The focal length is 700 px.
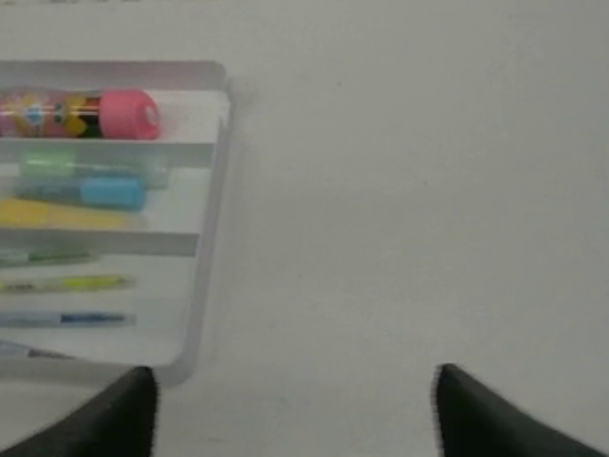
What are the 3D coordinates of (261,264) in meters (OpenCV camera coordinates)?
(-0.032, 0.027, 0.515)

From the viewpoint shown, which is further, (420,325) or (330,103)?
(330,103)

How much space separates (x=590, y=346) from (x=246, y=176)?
0.930ft

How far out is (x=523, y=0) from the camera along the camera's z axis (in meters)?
0.640

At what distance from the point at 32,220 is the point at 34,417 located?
0.494 ft

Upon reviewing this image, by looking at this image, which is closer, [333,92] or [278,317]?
[278,317]

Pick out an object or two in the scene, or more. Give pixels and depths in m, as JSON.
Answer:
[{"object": "counter", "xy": [519, 165], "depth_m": 0.547}]

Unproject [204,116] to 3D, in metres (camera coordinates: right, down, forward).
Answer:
(-0.083, -0.093, 0.589)

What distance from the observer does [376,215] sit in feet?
1.743

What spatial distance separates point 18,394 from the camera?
473mm

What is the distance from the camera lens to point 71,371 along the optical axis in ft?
1.533

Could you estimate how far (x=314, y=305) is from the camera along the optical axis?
19.49 inches

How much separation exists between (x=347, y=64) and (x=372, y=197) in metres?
0.138

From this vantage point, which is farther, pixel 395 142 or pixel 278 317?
pixel 395 142

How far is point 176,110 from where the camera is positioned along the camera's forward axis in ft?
1.944

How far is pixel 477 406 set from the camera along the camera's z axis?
0.118 meters

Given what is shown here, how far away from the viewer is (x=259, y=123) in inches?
23.01

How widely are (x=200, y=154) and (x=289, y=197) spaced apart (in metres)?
0.077
